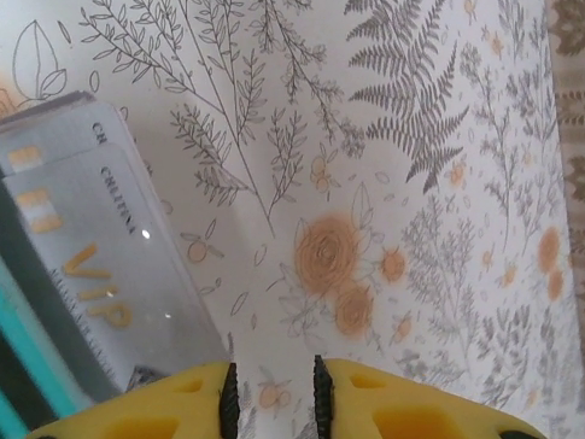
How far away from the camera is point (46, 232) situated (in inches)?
4.53

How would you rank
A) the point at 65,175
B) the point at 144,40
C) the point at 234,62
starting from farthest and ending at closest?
1. the point at 234,62
2. the point at 144,40
3. the point at 65,175

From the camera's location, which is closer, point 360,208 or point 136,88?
point 136,88

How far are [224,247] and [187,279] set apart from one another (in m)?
0.09

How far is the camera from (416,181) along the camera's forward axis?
292 mm

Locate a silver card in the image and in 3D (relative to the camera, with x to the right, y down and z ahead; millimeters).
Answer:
[88,263], at (-53, 11, 120)

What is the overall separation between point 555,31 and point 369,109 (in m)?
0.24

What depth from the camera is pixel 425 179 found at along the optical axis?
296mm

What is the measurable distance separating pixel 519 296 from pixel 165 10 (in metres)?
0.35

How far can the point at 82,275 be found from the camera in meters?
0.12

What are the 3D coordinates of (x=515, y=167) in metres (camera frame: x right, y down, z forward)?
(0.170, -0.040, 0.365)

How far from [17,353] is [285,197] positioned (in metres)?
0.14

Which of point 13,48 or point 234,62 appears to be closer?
point 13,48

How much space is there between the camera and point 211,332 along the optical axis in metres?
0.14

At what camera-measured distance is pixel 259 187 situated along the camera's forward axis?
0.22m

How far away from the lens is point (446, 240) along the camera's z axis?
32.1 cm

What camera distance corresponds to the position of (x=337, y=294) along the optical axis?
261mm

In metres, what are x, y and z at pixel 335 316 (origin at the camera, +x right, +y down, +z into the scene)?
(0.024, 0.053, 0.263)
